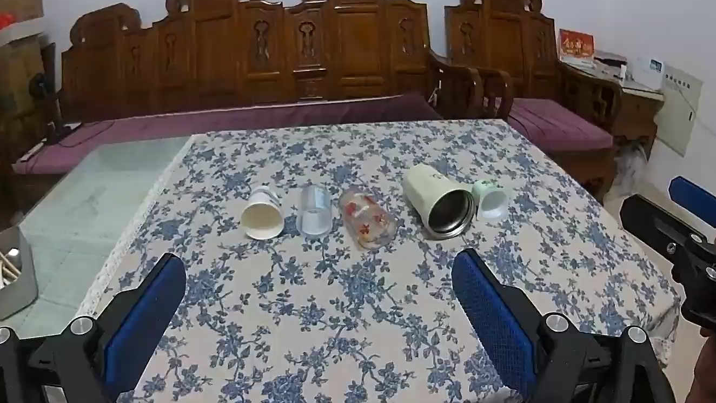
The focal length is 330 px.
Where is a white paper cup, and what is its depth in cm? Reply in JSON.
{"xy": [261, 221], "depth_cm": 53.2}
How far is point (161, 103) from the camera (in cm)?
160.3
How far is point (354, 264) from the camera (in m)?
0.481
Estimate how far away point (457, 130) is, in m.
0.904
